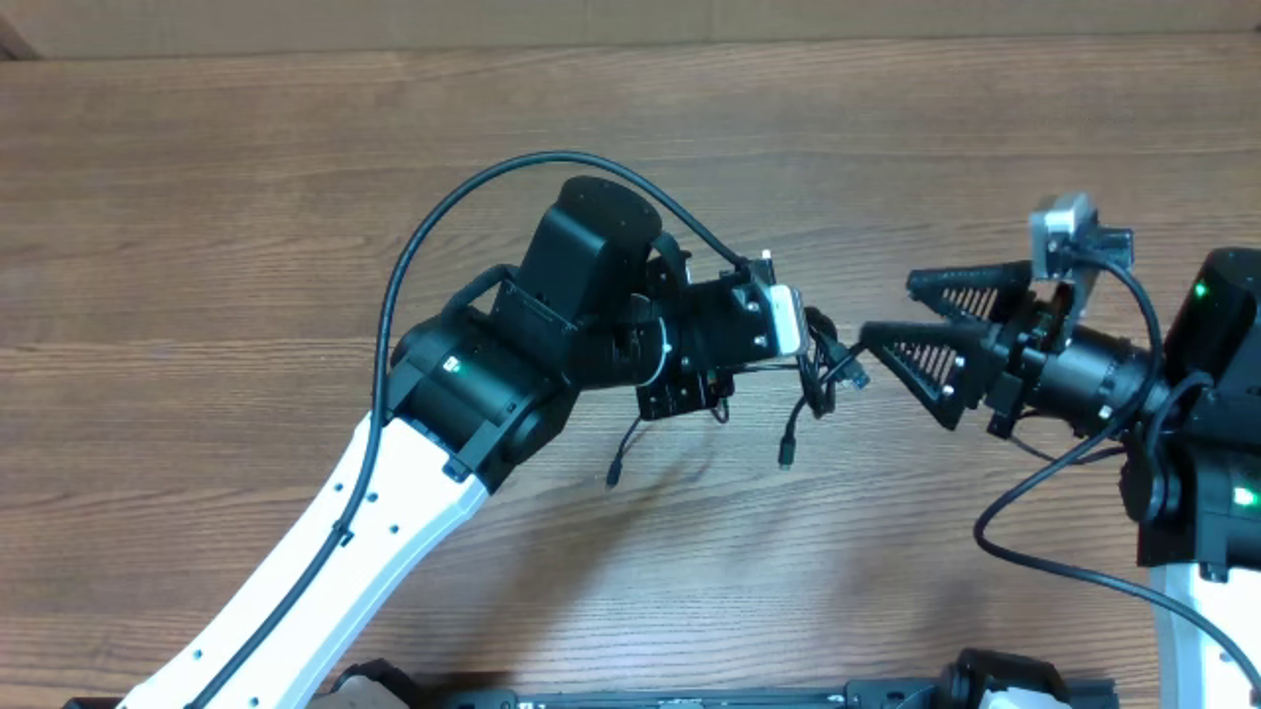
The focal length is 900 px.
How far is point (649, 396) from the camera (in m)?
0.589
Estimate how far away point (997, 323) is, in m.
0.604
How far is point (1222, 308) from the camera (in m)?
0.463
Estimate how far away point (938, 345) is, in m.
0.531
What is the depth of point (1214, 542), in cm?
43.2
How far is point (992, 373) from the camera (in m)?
0.510
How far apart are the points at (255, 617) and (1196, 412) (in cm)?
47.8
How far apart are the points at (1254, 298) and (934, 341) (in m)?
0.157
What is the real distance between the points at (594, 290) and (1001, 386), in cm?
27.8
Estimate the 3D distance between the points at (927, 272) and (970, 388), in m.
0.117
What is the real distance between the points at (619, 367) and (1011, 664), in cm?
42.1
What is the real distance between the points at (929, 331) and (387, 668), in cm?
48.4
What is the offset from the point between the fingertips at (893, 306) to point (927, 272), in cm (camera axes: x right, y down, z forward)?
2.8, -2.4, 1.7
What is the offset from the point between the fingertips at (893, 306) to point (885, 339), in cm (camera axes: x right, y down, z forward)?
-1.5, 2.3, -3.5
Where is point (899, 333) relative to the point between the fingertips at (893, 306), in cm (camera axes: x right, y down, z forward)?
-0.9, 1.9, -4.4
